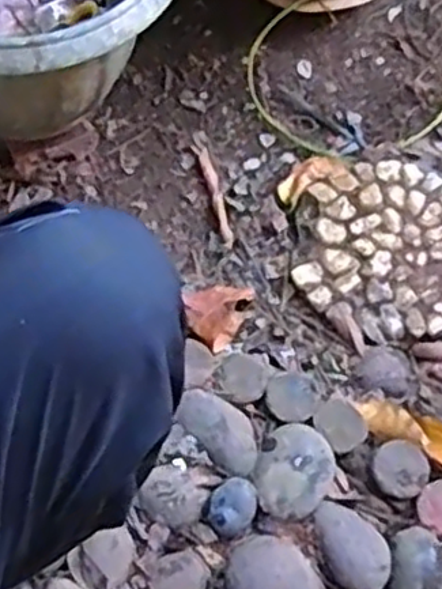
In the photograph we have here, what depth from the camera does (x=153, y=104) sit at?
1.190 m

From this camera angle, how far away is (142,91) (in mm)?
1198

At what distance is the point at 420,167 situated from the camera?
1.126m

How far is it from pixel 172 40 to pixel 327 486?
0.703m

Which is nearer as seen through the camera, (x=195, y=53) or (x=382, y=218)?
(x=382, y=218)

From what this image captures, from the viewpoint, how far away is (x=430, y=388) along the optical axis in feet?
3.351

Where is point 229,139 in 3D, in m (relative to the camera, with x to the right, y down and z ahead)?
(0.011, -0.220, 1.173)

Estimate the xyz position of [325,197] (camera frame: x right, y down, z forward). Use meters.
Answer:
(0.138, -0.129, 1.105)

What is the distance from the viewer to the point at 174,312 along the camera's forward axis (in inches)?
17.15

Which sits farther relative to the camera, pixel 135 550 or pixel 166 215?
pixel 166 215

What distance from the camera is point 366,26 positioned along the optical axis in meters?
1.240

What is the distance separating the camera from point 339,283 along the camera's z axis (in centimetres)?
106.1

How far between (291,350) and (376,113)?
382 mm

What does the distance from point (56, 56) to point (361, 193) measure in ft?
1.502

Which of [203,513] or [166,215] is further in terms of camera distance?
[166,215]

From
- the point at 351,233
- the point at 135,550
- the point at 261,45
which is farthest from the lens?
the point at 261,45

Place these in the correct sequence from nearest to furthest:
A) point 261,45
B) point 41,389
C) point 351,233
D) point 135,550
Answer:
point 41,389 → point 135,550 → point 351,233 → point 261,45

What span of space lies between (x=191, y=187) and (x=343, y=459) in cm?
43.8

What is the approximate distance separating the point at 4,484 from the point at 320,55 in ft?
3.140

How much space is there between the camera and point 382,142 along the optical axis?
1163mm

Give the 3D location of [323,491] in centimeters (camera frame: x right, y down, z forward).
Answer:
(10.1, 19.4, 85.1)

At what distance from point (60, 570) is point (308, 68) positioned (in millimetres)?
768

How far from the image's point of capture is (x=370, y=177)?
111.4 centimetres
